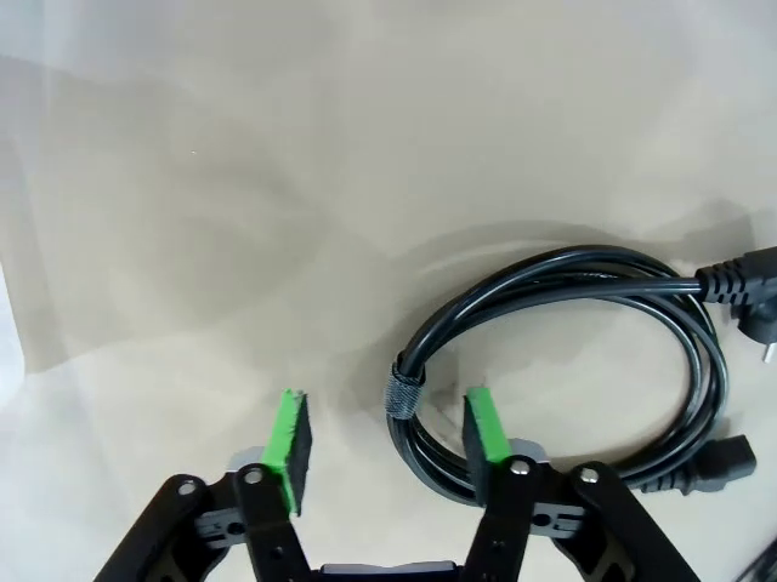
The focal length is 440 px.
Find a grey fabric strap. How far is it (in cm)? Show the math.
Location: (403, 391)
Edges: (386, 388), (418, 397)
Span in the image = √((418 - 386)² + (397 - 388)²) = 33 px
Actual span ≈ 1.1 cm
Depth = focal length × actual span / span in the image = 440 × 1.1 / 33 = 14.7 cm
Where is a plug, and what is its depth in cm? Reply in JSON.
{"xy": [724, 461], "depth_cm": 15.5}
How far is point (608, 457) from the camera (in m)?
0.170
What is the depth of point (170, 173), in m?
0.133
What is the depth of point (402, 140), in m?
0.130
